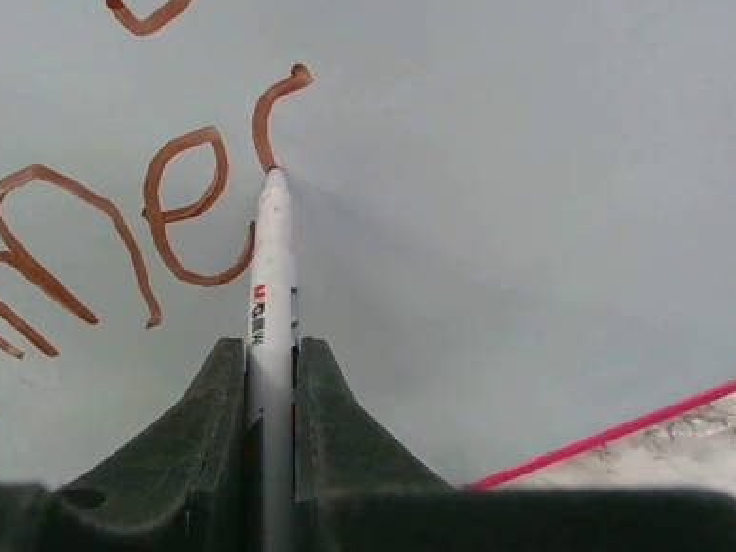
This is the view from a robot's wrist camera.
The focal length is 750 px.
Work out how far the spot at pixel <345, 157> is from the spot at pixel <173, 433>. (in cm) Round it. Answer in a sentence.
The direct distance between the spot at pixel <345, 157> and the spot at pixel <173, 433> works out to 10 cm.
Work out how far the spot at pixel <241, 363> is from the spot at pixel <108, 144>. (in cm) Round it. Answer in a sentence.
The direct distance between the spot at pixel <241, 363> and the spot at pixel <108, 144> works out to 7 cm.
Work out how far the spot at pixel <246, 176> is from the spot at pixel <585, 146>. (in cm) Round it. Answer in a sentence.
The direct distance between the spot at pixel <246, 176> and the spot at pixel <585, 146> works out to 8 cm.
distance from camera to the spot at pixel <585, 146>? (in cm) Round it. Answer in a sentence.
The picture puts the spot at pixel <585, 146> at a depth of 19 cm.
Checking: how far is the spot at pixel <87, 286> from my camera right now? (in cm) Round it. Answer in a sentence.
The spot at pixel <87, 286> is at a depth of 18 cm.
